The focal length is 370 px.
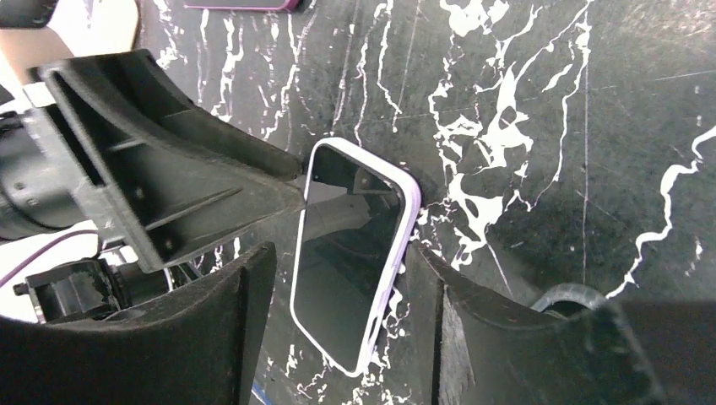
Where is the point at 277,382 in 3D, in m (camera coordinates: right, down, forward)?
(-0.080, 0.173, 0.358)

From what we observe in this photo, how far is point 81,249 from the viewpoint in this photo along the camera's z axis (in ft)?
1.518

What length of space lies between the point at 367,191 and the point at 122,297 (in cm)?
38.3

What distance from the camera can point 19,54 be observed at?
6.12 inches

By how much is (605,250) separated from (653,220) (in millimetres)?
19

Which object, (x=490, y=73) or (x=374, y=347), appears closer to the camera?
(x=490, y=73)

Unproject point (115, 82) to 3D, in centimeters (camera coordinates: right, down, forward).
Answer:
(-12.7, -6.5, 18.8)

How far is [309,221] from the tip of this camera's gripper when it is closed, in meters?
0.099

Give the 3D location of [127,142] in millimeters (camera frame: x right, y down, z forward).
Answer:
(-104, -29, 163)

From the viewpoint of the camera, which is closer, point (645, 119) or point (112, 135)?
point (645, 119)

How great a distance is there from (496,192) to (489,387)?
0.112 m

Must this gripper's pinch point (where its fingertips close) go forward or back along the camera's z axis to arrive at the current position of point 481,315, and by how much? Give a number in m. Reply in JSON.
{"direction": "back", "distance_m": 0.078}

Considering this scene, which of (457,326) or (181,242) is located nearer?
(457,326)

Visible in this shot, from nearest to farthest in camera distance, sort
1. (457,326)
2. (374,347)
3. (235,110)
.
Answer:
(457,326), (374,347), (235,110)

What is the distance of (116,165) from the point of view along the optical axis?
0.536 ft

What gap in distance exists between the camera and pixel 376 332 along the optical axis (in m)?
0.228

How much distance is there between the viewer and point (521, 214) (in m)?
0.155

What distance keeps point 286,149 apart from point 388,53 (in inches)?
4.17

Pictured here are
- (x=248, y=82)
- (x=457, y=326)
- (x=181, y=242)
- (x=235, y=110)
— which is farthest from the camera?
(x=235, y=110)

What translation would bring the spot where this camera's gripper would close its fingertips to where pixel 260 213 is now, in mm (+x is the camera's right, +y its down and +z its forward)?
(-45, -14, 49)

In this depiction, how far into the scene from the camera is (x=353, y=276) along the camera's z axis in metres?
0.221

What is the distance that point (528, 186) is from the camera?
0.150 metres

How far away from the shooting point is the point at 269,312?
331mm

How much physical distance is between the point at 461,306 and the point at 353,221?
0.136m

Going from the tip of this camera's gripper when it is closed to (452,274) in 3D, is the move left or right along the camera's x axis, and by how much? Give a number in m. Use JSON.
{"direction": "right", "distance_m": 0.035}

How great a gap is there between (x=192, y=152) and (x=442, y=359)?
14.4 centimetres

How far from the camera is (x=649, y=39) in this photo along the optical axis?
114 millimetres
